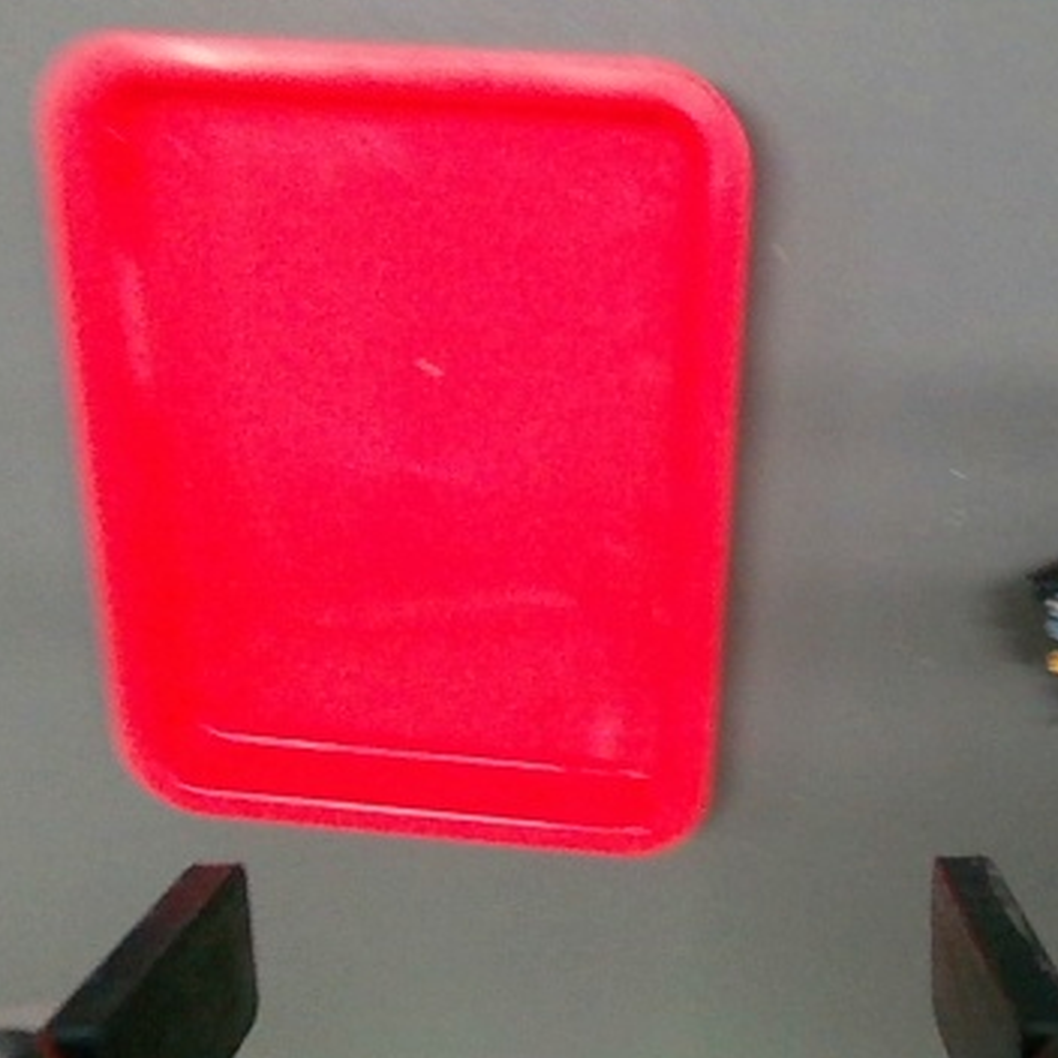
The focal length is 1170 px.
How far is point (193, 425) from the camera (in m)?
0.497
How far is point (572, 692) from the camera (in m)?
0.523
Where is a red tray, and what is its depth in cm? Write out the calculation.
Location: (404, 302)
Opposite edges: (360, 827), (401, 46)
Apparent span = √((401 - 360)² + (827 - 46)²) = 782 px
Real span ≈ 33.4 cm
Distance = focal length × real span / apparent span = 1170 × 33.4 / 782 = 50.0 cm
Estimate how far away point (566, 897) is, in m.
0.563
